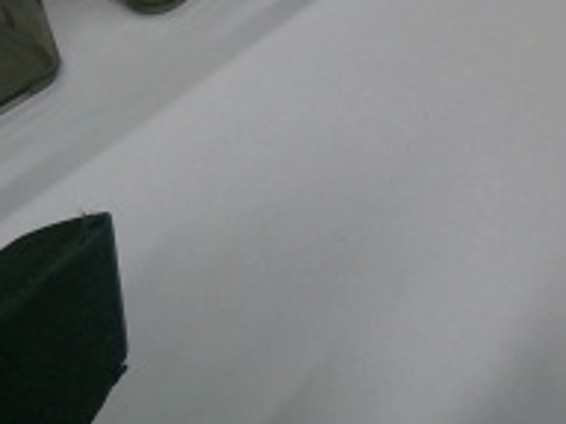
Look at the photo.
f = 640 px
range to the spot at pixel (549, 407)	5 in
more distant: the spot at pixel (417, 245) or the spot at pixel (198, 398)	the spot at pixel (417, 245)
distance camera to the spot at pixel (493, 295)	6 in
depth of the spot at pixel (181, 95)	8 in
distance camera to the spot at pixel (532, 181)	7 in
the spot at pixel (110, 95) distance to camera	8 in
